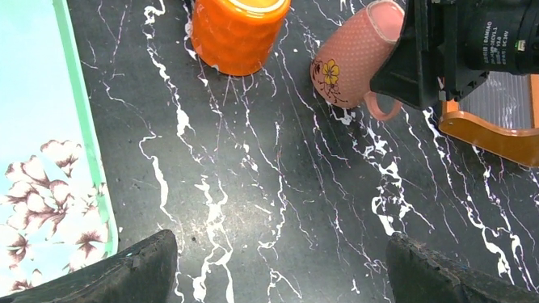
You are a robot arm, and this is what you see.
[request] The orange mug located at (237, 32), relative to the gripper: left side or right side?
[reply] Left, I think.
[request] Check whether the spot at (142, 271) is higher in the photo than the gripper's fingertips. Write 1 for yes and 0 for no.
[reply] 0.
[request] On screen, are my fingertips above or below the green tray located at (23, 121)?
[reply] The fingertips appear below the green tray located at (23, 121) in the image.
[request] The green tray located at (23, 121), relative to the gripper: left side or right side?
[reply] Left, I think.
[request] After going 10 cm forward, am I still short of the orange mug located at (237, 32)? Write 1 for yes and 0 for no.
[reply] 1
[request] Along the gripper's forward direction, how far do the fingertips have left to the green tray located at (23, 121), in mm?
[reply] The green tray located at (23, 121): 152 mm.
